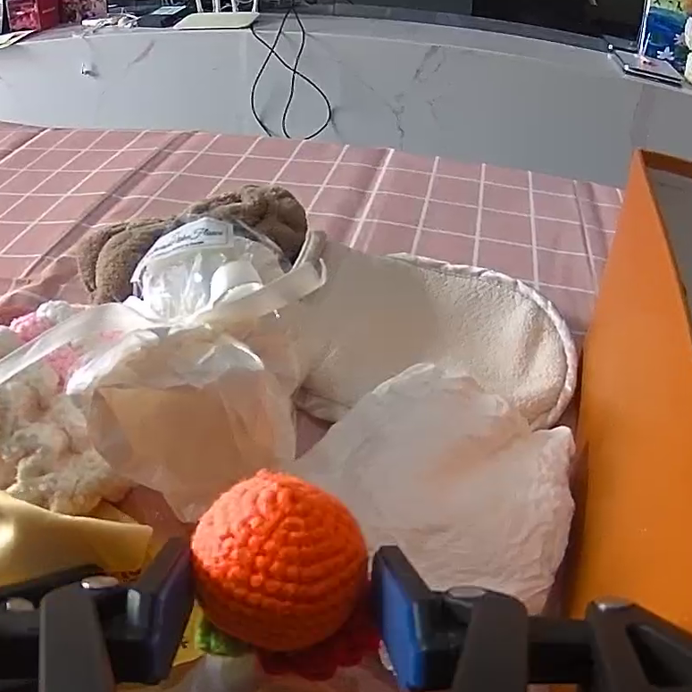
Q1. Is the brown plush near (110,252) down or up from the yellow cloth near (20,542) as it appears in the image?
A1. up

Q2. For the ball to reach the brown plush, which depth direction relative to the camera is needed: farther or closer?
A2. farther

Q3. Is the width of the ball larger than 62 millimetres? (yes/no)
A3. no

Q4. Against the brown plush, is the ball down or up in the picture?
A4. down

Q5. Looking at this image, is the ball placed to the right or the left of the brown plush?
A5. right

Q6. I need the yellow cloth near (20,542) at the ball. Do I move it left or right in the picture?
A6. right

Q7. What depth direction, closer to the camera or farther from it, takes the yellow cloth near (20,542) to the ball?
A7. closer

